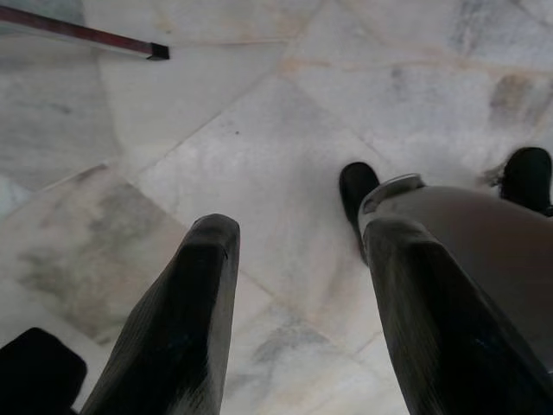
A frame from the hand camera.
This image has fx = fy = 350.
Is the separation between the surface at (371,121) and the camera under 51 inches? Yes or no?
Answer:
Yes.
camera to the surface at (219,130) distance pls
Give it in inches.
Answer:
24.5
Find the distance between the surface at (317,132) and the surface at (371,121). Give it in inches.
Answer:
3.7
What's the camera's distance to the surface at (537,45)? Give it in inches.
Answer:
22.8
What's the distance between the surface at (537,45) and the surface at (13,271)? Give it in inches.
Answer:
40.7
